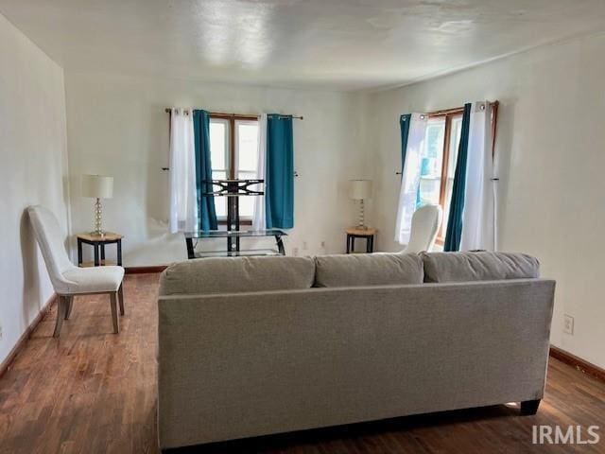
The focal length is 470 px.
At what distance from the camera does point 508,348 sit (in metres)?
2.51

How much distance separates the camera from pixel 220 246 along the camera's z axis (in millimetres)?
6051

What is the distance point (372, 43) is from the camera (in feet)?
11.9

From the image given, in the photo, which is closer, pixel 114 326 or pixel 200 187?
pixel 114 326

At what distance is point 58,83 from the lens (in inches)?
197

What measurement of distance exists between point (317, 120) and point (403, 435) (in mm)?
4634

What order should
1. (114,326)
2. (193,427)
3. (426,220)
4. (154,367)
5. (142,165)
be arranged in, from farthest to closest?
(142,165) > (426,220) > (114,326) > (154,367) > (193,427)

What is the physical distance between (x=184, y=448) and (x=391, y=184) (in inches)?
179

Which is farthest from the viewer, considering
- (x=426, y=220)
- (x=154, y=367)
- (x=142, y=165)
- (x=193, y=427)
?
(x=142, y=165)

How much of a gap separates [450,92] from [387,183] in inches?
63.7

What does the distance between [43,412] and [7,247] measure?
48.5 inches

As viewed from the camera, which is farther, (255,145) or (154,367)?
(255,145)

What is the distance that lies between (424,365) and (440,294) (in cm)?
38

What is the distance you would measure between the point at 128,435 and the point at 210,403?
0.58m

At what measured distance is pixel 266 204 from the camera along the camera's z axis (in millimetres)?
6074

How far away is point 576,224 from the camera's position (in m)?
3.36

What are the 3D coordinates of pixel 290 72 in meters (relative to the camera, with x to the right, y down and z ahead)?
(-0.12, -1.62, 4.91)

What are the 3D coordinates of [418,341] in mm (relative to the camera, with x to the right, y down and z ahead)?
(580, 576, 2354)

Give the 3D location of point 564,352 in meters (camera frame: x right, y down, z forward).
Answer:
(1.94, 0.92, 3.47)

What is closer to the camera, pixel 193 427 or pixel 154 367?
pixel 193 427

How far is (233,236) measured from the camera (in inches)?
208

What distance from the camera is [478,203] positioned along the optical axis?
13.8 ft

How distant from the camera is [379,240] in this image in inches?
254
